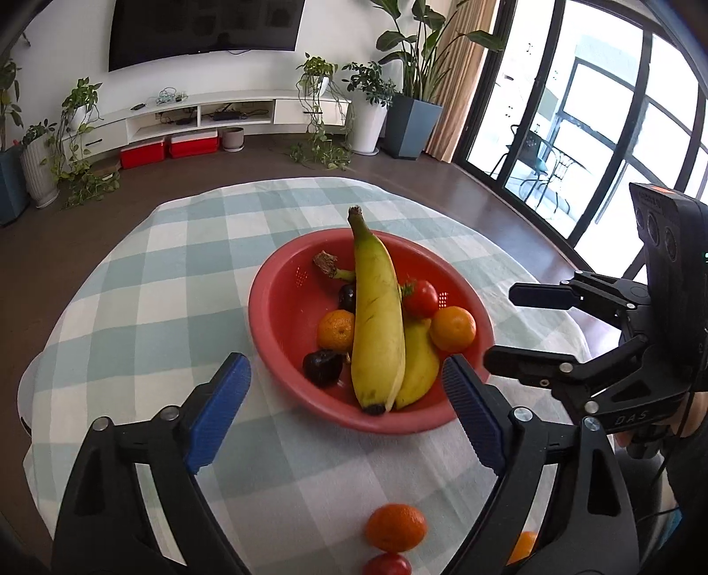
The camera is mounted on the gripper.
depth at the top banana at (376, 327): 184 mm.
distance camera to the checked cloth at (146, 283): 235 mm.
real distance the top banana at (376, 327) to the checked cloth at (146, 283): 239 mm.
proximity winner the point at (355, 163) vs the point at (413, 365): The point at (413, 365).
closer: the point at (389, 278) or the point at (281, 401): The point at (281, 401).
the point at (517, 299) camera depth: 184 mm.
camera depth of the point at (493, 185): 2114 mm.
